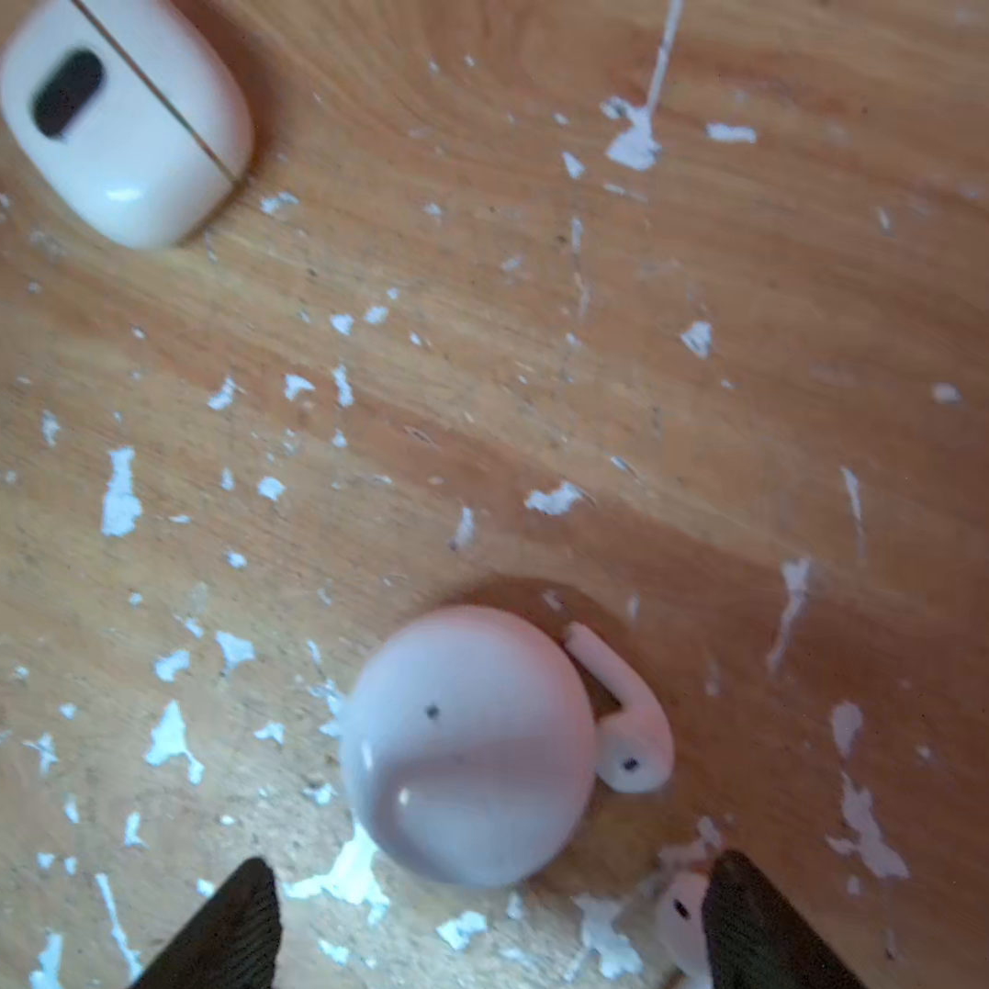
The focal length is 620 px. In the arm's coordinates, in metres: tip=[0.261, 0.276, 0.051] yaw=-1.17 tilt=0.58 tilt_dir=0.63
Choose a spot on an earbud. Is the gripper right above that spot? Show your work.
Earbud: pixel (634, 759)
Spot straight below the gripper: (502, 841)
Error right in the picture ≈ 0.025 m
Error up in the picture ≈ 0.011 m
Picture right, in the arm's axes = (cos(yaw), sin(yaw)) = (cos(-1.17), sin(-1.17)) = (0.390, -0.921)
Picture up, in the arm's axes = (-sin(yaw), cos(yaw)) = (0.921, 0.390)
Move = error right × picture right + error up × picture up = 0.025 × (0.390, -0.921) + 0.011 × (0.921, 0.390) = (0.020, -0.019) m
Goal = tip + move = (0.261, 0.276) + (0.020, -0.019) = (0.281, 0.257) m
Distance to move = √(0.020² + (-0.019)²) = 0.028 m
Lined up (within 0.02 m)? 0.028 ≥ 0.02, so no
